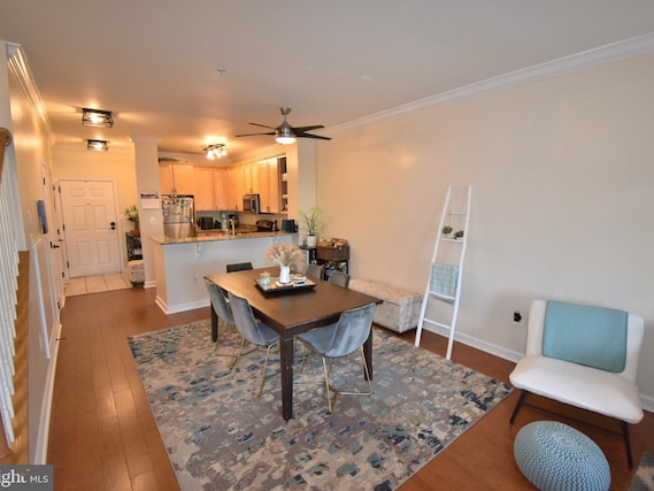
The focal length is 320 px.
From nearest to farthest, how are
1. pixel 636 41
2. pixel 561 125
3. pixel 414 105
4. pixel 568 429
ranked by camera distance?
pixel 568 429 < pixel 636 41 < pixel 561 125 < pixel 414 105

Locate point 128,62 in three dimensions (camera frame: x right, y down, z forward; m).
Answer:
(-1.59, -1.46, 2.66)

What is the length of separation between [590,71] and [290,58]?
2337 millimetres

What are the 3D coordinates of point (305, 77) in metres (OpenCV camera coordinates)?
(-0.19, -1.52, 2.93)

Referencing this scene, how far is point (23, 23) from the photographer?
7.00 ft

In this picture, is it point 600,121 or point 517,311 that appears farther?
point 517,311

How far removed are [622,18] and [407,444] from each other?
299cm

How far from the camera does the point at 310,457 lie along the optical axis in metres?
1.99

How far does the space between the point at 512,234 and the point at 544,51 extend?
150cm

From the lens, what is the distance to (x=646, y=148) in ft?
7.25

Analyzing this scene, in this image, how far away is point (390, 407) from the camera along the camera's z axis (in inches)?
96.2

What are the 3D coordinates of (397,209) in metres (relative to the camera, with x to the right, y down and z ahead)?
(0.90, -0.46, 4.09)

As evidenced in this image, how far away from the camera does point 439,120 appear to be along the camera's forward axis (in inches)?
137

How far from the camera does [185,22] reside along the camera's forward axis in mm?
2055

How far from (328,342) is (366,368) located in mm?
473

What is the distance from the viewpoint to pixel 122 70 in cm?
282

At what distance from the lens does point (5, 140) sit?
2.24 metres

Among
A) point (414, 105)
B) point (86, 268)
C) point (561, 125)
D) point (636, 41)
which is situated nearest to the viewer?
point (636, 41)

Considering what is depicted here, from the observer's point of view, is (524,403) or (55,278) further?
(55,278)

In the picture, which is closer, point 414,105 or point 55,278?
point 414,105

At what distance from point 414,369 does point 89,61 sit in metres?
3.78

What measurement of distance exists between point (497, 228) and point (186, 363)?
10.8 ft

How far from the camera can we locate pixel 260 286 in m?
3.02
